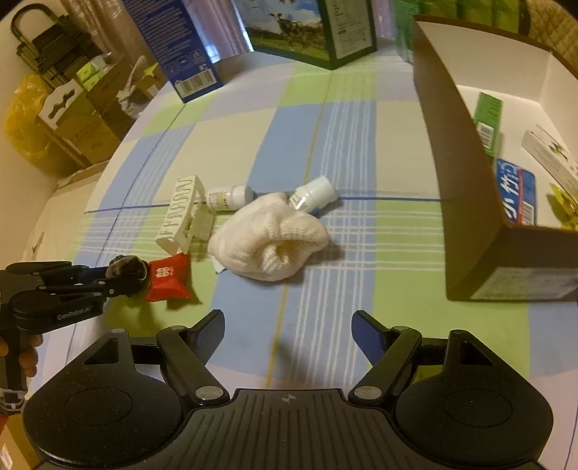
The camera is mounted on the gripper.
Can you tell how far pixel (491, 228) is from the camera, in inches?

roughly 4.3 inches

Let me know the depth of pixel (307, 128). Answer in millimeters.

roughly 330 millimeters

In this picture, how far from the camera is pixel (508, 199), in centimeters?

roughly 18.0 centimeters

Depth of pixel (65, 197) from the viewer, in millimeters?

roughly 1064 millimeters

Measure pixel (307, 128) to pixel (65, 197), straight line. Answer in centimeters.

roughly 142.8 centimeters

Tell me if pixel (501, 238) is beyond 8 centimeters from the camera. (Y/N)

Y

